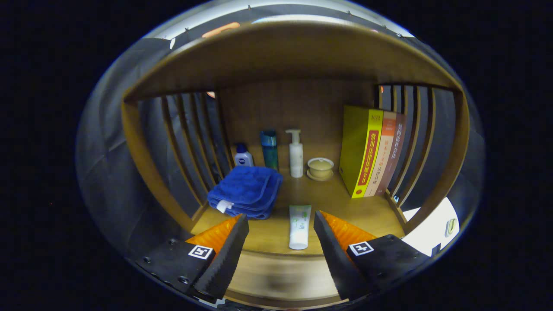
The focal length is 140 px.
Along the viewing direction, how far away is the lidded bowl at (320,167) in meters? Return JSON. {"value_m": 0.473}
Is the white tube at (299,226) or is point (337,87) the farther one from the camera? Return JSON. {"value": "point (337,87)"}
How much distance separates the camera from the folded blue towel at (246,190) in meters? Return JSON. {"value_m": 0.370}
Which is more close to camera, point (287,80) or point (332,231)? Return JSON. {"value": "point (332,231)"}
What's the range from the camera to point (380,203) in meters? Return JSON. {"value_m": 0.354}
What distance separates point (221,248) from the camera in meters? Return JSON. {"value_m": 0.076}
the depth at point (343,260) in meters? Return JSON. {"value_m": 0.059}
